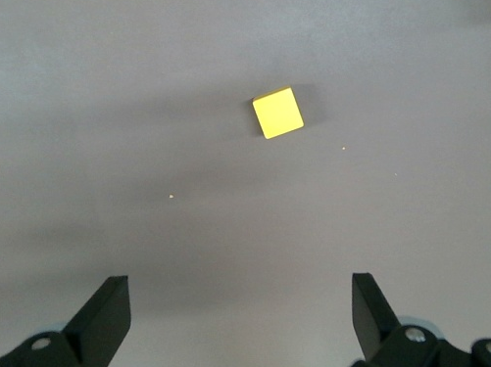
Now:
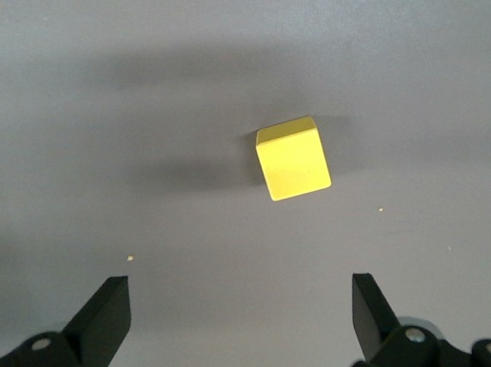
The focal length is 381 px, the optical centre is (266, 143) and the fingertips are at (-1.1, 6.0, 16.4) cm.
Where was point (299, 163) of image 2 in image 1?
[281, 111]
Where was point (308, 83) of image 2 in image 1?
[285, 63]
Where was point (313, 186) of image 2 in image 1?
[291, 127]
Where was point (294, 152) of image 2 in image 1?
[278, 105]
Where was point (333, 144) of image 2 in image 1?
[305, 102]
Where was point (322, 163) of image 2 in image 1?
[297, 112]
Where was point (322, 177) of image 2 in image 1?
[298, 121]
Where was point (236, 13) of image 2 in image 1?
[234, 20]
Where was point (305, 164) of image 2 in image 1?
[285, 112]
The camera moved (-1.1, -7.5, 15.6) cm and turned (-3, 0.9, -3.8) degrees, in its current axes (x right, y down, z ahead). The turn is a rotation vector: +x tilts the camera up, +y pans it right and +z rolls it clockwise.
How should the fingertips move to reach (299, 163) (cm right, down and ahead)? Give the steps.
In image 1: (281, 111)
Lens distortion: small
Corrected for the turn = (281, 111) rotated by (3, -0.9, 3.8) degrees = (278, 92)
Shift in y = 92 - 163 = -71 px
Pixels from centre = 92 - 143 = -51 px
Depth = (focal length * move down - pixels from centre * move ahead) / shift = (381 * (-7.5) - (-51) * 15.6) / (-71) = (-2857.5 - (-795.6)) / (-71) = -2061.9 / (-71) = 29.0 cm
Right of the camera = (x - centre x) * depth / focal length = (299 - 266) * 29.0 / 381 = 2.5 cm
Down from the camera = (y - centre y) * depth / focal length = (163 - 143) * 29.0 / 381 = 1.5 cm
Offset = (right, down, depth) - fingertips = (2.5, 1.5, 29.0) - (-1.1, 6.0, 16.4) = (3.6, -4.5, 12.6) cm
Between the fingers? no
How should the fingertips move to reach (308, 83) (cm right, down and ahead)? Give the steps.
In image 1: (285, 63)
Lens distortion: small
Corrected for the turn = (285, 63) rotated by (3, -0.9, 3.8) degrees = (285, 43)
Shift in y = 43 - 83 = -40 px
Pixels from centre = 43 - 143 = -100 px
Depth = (focal length * move down - pixels from centre * move ahead) / shift = (381 * (-7.5) - (-100) * 15.6) / (-40) = (-2857.5 - (-1560)) / (-40) = -1297.5 / (-40) = 32.4 cm
Right of the camera = (x - centre x) * depth / focal length = (308 - 266) * 32.4 / 381 = 3.6 cm
Down from the camera = (y - centre y) * depth / focal length = (83 - 143) * 32.4 / 381 = -5.1 cm
Offset = (right, down, depth) - fingertips = (3.6, -5.1, 32.4) - (-1.1, 6.0, 16.4) = (4.7, -11.1, 16.0) cm
Between the fingers? no
